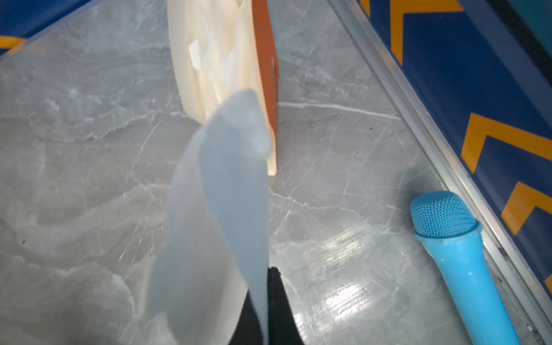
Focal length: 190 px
Q: Seen from my wrist camera, is the orange filter pack located at (227, 59) above or below my line, and how far?
A: The gripper's vertical error to the orange filter pack located at (227, 59), expressed in its own frame, is 8.9cm up.
Q: How far is it, along the gripper's heading, from the fingertips to the orange filter pack located at (227, 59)?
A: The gripper's remaining advance to be level with the orange filter pack located at (227, 59) is 8.4cm.
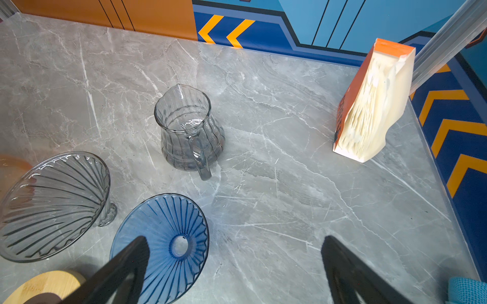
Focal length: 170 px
Q: Seen from my wrist camera, is the filter pack located at (374, 105) above or below my line, and how far?
A: The gripper's vertical error to the filter pack located at (374, 105), expressed in its own frame, is 2.5cm up.
Q: How far is it, along the gripper's heading, from the fingertips to the filter pack located at (374, 105)?
A: The gripper's remaining advance to be level with the filter pack located at (374, 105) is 18.9cm.
